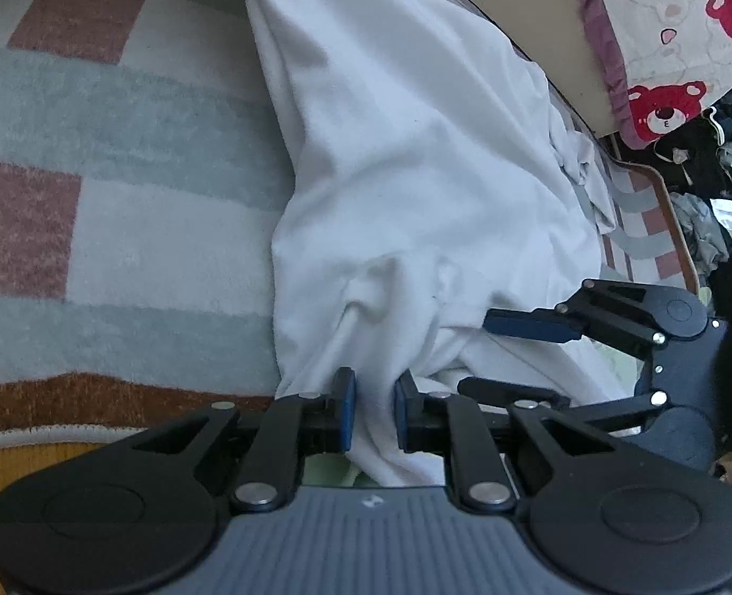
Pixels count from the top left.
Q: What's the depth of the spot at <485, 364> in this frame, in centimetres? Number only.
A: 22.9
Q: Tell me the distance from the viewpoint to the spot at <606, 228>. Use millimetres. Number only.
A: 630
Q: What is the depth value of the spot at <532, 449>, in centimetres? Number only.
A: 7.3
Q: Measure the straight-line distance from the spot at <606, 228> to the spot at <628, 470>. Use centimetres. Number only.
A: 71.5
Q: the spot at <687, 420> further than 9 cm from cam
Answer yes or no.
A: yes
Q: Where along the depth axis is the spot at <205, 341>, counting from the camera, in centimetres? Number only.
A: 15.9
